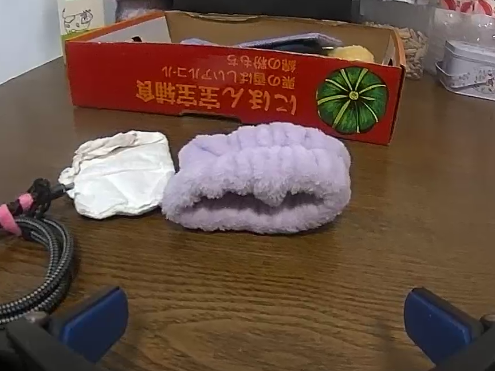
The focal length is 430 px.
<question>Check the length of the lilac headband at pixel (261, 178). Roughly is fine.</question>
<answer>4 in</answer>
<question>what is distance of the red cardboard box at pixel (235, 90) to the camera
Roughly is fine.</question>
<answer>14 in</answer>
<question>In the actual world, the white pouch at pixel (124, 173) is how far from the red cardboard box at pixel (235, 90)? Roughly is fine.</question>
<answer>5 in</answer>
